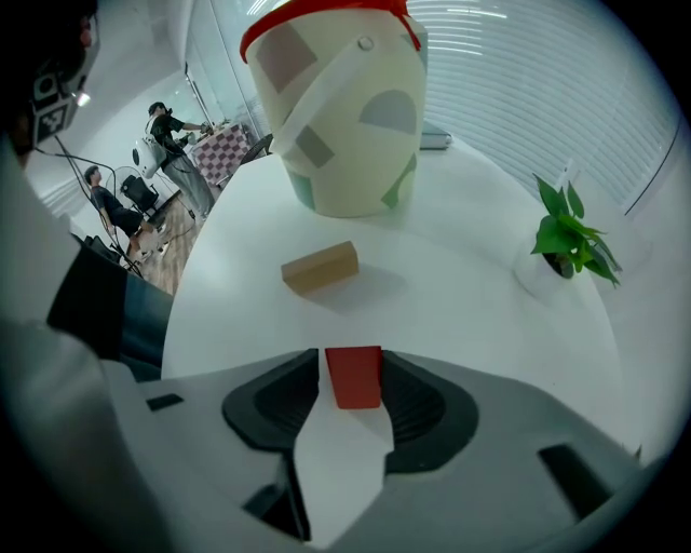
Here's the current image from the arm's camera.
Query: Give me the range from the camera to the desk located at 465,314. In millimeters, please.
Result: Depth: 116 millimeters.
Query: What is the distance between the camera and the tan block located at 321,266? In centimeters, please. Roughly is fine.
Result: I'd estimate 12 centimeters.
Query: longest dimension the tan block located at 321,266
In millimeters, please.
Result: About 60 millimeters.
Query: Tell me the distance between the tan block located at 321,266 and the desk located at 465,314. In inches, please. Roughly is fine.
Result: My estimate is 5 inches.
